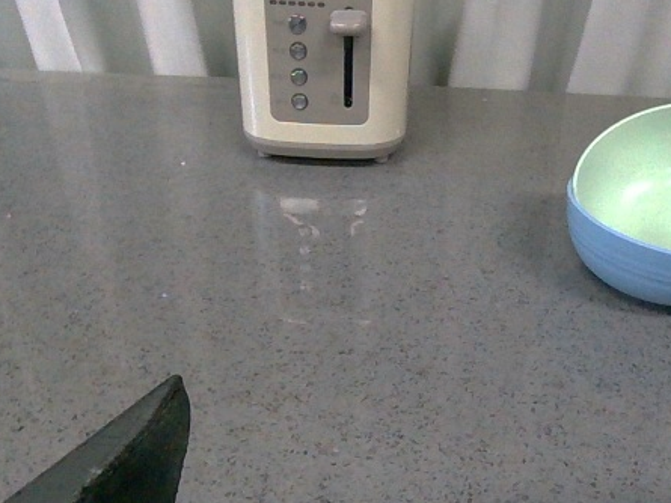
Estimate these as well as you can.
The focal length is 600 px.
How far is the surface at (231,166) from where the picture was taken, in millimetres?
It's roughly 565 millimetres from the lens.

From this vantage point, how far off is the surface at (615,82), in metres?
Looks like 0.765 metres.

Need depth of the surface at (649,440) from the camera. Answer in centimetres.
I'd say 27.5 centimetres.

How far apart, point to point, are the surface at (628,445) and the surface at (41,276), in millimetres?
Close to 363 millimetres.

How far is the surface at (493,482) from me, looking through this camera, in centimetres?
About 25.6 centimetres from the camera.

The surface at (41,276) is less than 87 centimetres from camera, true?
yes

